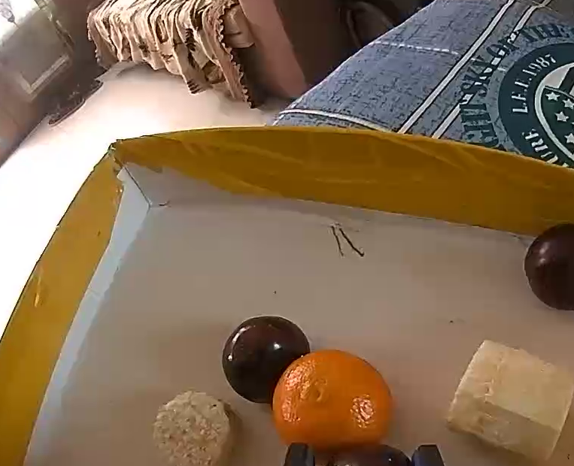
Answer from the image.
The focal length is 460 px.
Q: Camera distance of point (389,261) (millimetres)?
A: 166 mm
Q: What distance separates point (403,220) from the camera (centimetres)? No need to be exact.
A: 17 cm
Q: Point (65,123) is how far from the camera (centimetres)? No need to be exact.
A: 231 cm
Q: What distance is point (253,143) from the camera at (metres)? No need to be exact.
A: 0.18 m
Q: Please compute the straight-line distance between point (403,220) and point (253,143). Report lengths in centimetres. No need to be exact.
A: 6 cm
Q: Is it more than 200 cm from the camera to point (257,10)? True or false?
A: false
